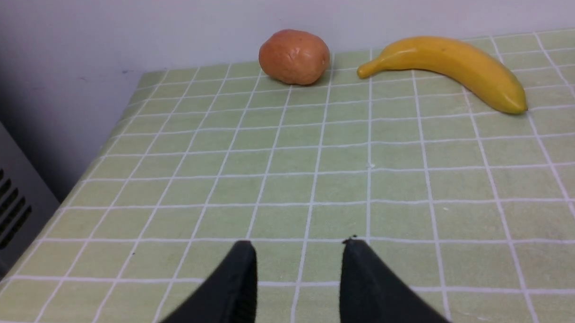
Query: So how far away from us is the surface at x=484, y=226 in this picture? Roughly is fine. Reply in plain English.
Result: The z-distance from the camera to the surface at x=484, y=226 is 293 mm.
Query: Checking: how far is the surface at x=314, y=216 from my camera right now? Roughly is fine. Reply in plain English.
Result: The depth of the surface at x=314, y=216 is 329 mm.
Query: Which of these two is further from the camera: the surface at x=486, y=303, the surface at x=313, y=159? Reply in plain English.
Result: Between the surface at x=486, y=303 and the surface at x=313, y=159, the more distant from the lens is the surface at x=313, y=159.
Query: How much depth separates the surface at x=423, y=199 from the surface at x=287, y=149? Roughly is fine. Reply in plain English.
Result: Along the optical axis, the surface at x=287, y=149 lies beyond the surface at x=423, y=199 by 79 mm.
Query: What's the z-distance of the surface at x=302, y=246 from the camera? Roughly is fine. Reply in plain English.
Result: The surface at x=302, y=246 appears at a camera distance of 308 mm.
